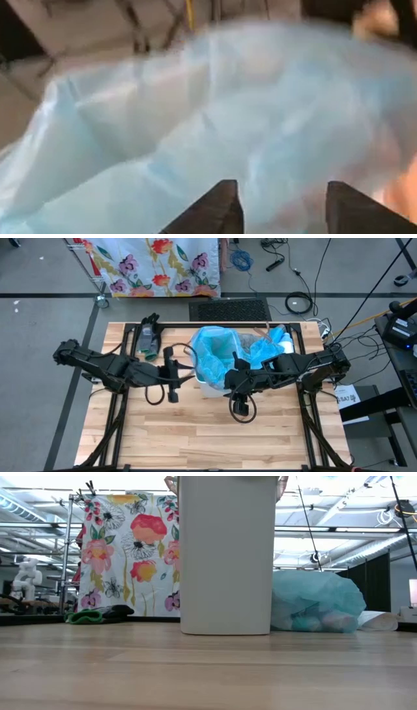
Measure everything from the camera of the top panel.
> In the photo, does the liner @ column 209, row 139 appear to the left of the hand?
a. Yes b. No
a.
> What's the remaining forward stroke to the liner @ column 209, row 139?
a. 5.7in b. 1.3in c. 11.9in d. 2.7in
d.
